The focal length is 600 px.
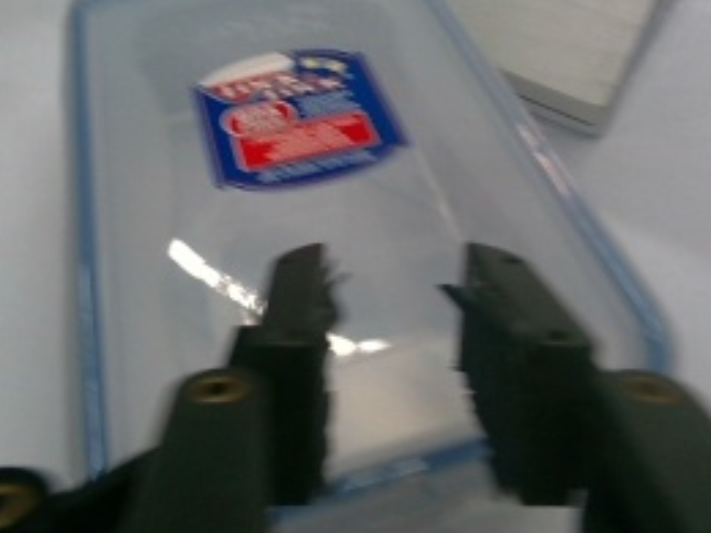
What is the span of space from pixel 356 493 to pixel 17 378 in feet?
0.46

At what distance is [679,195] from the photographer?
0.24 meters

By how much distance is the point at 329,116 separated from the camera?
162mm

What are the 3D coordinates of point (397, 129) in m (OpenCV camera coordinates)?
(0.011, -0.037, 0.160)

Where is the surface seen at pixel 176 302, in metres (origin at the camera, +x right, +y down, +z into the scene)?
(-0.040, 0.008, 0.132)

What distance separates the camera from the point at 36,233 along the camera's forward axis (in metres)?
0.23

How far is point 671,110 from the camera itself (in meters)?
0.27

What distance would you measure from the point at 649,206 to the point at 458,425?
17.1cm

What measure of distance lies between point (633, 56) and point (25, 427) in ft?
0.84

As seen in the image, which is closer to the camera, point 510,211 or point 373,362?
point 373,362

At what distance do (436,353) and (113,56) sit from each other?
13.3 cm

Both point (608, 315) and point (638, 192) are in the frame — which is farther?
point (638, 192)

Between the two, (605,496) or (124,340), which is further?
(124,340)

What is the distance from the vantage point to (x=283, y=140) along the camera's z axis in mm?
157

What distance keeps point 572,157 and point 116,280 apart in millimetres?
194

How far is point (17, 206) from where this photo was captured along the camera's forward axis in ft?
0.77

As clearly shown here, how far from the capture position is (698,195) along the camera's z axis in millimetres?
242

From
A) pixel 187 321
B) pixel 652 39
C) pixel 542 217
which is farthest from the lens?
pixel 652 39

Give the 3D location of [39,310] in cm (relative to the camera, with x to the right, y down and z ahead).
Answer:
(-11.2, 1.5, 20.7)

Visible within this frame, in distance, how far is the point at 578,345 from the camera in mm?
75

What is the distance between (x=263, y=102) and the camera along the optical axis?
0.543 feet

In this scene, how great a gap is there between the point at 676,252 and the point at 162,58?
0.20m

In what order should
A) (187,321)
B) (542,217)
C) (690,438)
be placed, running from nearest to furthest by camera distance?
(690,438) → (187,321) → (542,217)
